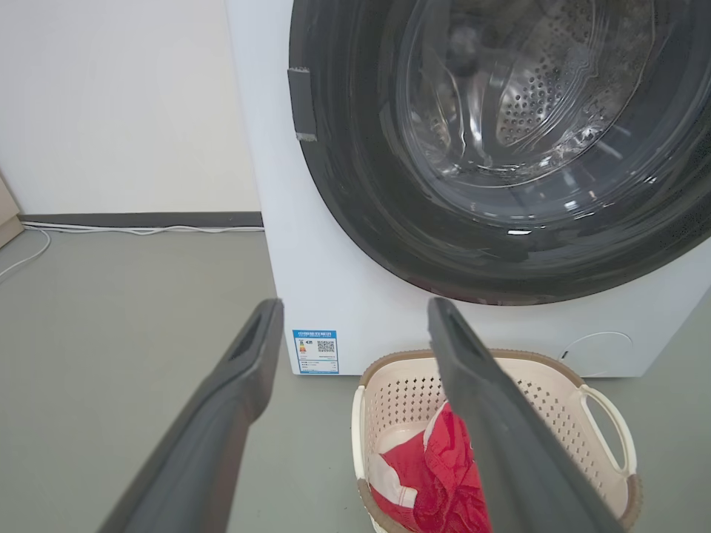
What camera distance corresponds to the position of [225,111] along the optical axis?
903 millimetres

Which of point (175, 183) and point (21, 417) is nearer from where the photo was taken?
point (21, 417)

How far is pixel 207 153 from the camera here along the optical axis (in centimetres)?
98.9

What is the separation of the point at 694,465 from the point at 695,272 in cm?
29.3

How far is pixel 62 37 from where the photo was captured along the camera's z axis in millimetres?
804

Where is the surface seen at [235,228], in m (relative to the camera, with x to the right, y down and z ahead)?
(-0.367, -0.118, 1.100)

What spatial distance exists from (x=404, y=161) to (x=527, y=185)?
16.1 cm

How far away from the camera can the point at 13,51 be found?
2.704 feet

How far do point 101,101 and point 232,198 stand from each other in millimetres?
402

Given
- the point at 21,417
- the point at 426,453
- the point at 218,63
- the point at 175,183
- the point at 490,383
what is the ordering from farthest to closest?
the point at 175,183
the point at 218,63
the point at 21,417
the point at 426,453
the point at 490,383

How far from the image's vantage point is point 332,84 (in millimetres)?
326

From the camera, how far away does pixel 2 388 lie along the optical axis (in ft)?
2.149

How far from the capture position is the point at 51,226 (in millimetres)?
1127

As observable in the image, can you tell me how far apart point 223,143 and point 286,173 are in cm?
66.6

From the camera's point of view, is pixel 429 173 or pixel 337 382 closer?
pixel 429 173

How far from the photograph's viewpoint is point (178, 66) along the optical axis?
0.839 metres

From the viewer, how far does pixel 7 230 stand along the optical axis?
3.495ft

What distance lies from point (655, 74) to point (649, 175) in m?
0.104

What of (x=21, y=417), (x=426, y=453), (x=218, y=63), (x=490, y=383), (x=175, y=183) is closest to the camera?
(x=490, y=383)

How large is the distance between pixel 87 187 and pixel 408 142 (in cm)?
109.6

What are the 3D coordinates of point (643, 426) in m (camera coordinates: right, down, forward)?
(0.461, 0.256, 0.561)

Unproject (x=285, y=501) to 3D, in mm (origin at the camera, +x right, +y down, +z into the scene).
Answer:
(-95, 318, 492)
